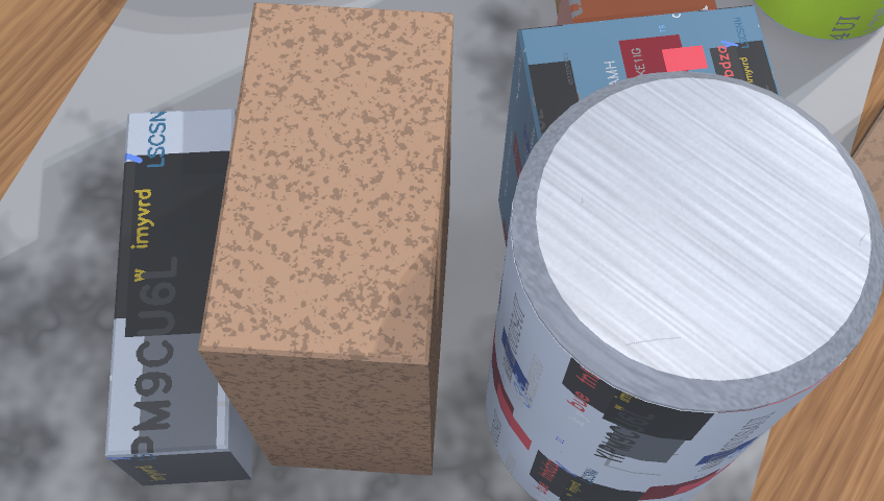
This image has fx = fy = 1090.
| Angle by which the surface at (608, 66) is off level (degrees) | 0 |
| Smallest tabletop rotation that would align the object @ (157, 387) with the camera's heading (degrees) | 4 |
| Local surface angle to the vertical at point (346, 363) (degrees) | 1 |
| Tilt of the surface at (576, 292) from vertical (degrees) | 90 |
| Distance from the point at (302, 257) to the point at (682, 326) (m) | 0.07 |
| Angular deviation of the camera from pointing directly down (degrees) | 24 |
